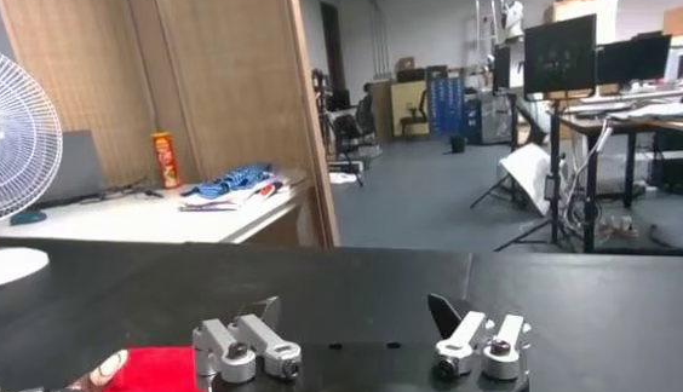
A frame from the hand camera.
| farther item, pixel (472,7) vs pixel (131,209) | Pixel (472,7) |
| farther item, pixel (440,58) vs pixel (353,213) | Pixel (440,58) |
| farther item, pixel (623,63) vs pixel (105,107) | Pixel (623,63) |
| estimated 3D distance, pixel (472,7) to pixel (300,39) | 6.53 m |
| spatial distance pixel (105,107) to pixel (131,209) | 0.77 m |
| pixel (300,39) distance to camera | 1.03 m |
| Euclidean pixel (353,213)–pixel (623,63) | 2.55 m |
